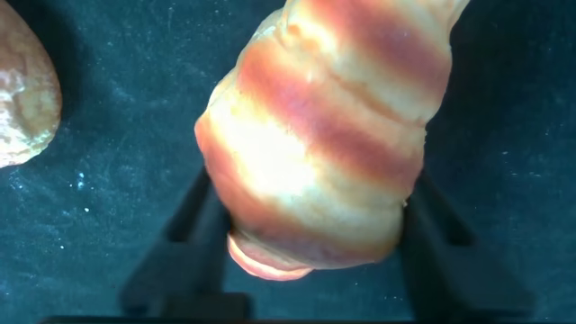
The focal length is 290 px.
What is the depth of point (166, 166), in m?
0.128
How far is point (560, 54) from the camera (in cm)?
9.8
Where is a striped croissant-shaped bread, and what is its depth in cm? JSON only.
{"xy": [327, 98], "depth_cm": 7.6}
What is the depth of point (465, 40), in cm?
9.6
